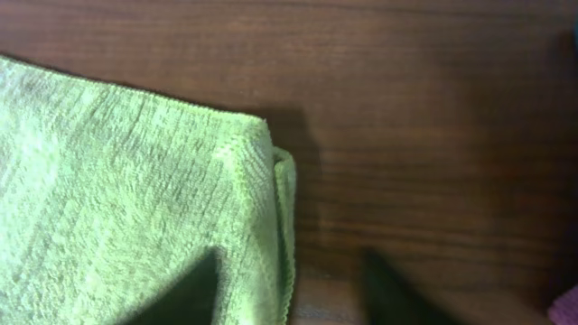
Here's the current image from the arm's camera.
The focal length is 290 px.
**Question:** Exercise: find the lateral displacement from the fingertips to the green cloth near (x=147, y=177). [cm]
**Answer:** 6.8 centimeters to the left

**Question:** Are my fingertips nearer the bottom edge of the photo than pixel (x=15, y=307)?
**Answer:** no

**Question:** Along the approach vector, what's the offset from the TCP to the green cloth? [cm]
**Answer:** 5.4 centimeters

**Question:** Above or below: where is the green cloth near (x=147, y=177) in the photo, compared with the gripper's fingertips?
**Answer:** above

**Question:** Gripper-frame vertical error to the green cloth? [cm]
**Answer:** 0.5 centimeters up

